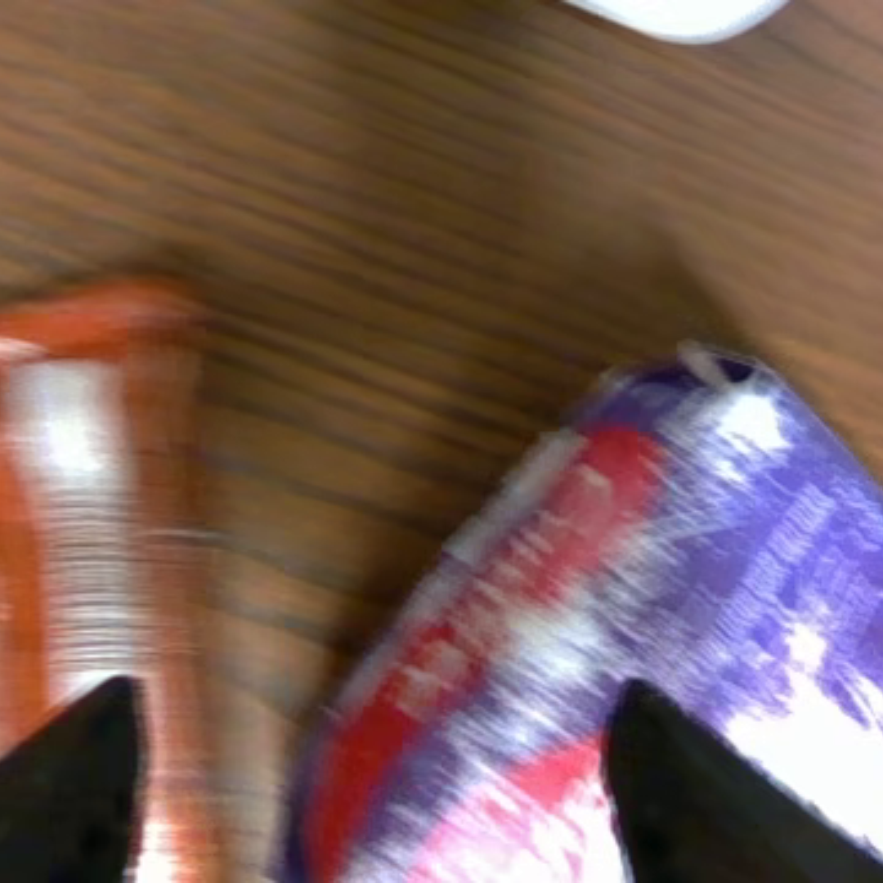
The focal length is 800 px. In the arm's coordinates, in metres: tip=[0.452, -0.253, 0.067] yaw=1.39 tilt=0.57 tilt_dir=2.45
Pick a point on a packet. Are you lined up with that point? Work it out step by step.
Packet: at (692, 565)
Spot straight below the gripper: (256, 615)
Offset right in the picture ≈ 0.061 m
Offset up in the picture ≈ 0.016 m
Picture right, in the arm's axes = (cos(yaw), sin(yaw)) = (cos(1.39), sin(1.39)) = (0.180, 0.984)
Picture up, in the arm's axes = (-sin(yaw), cos(yaw)) = (-0.984, 0.180)
Move = offset right × picture right + offset up × picture up = 0.061 × (0.180, 0.984) + 0.016 × (-0.984, 0.180) = (-0.005, 0.063) m
New position = tip + move = (0.452, -0.253) + (-0.005, 0.063) = (0.447, -0.190) m
Distance to move = √((-0.005)² + 0.063²) = 0.063 m
Lined up (within 0.02 m)? 0.063 ≥ 0.02, so no
